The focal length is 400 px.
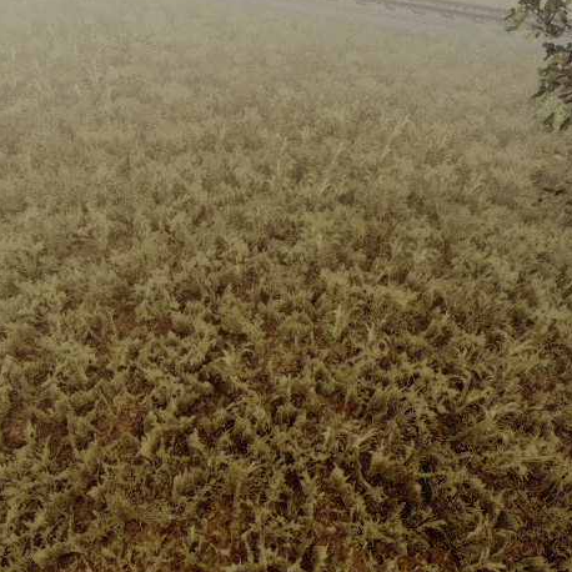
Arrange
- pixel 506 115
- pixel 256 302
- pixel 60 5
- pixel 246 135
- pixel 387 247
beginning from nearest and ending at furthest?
pixel 256 302, pixel 387 247, pixel 246 135, pixel 506 115, pixel 60 5

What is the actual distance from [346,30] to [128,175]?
10.3 m

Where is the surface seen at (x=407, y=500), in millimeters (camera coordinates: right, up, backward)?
(1145, -1997, -4067)

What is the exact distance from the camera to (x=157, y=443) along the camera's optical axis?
13.0 ft

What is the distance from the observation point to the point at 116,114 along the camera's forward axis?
7741mm

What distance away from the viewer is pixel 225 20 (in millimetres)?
11918

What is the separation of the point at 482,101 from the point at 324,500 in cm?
1001

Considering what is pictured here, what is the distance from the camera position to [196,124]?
278 inches

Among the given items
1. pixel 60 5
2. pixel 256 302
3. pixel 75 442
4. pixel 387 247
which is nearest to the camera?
pixel 75 442

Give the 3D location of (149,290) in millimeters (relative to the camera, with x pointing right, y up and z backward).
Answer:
(-1568, -29, -4554)

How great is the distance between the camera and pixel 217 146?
23.6ft

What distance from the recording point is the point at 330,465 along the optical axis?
4.17m

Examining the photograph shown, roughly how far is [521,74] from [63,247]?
13787mm

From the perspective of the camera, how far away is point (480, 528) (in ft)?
11.0

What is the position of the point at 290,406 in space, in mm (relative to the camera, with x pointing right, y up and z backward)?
(36, -1198, -4227)

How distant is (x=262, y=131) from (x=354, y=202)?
2458 mm

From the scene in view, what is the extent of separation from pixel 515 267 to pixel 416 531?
3.79 m

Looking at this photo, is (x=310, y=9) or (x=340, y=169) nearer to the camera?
(x=340, y=169)

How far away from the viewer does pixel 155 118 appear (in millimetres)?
7499

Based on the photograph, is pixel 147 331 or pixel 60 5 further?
pixel 60 5

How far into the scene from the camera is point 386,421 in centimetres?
446

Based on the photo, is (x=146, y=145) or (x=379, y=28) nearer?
(x=146, y=145)

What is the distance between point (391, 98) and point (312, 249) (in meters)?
6.67
